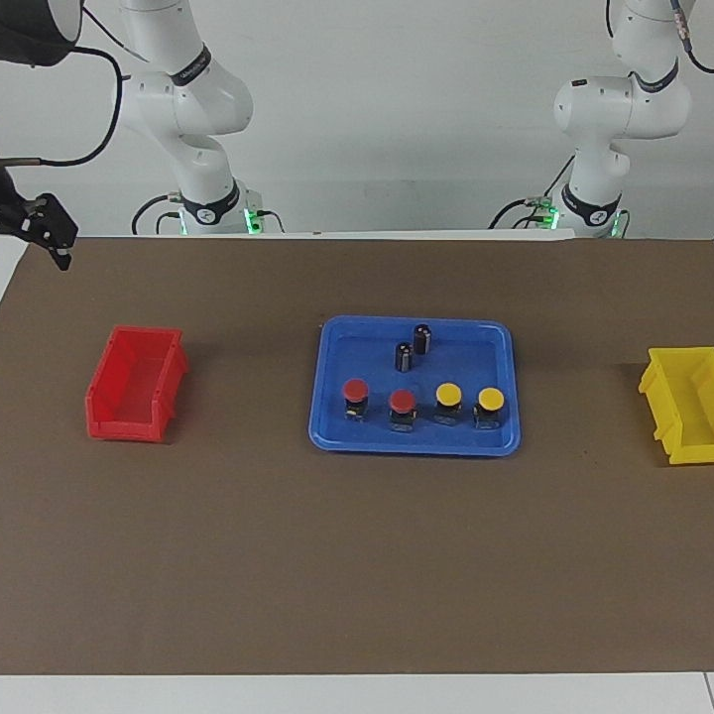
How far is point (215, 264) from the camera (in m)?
1.199
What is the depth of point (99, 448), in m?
0.960
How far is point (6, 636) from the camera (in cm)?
80.3
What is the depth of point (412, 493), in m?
0.928
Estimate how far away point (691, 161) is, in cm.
186.6
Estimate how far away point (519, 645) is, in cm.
80.3
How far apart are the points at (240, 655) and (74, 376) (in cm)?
55.3
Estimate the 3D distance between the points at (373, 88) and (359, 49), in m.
0.108
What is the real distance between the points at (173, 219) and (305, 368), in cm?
57.1
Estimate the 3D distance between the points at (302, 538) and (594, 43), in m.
1.410
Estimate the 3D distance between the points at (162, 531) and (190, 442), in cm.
14.4
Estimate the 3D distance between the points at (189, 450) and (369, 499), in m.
0.297
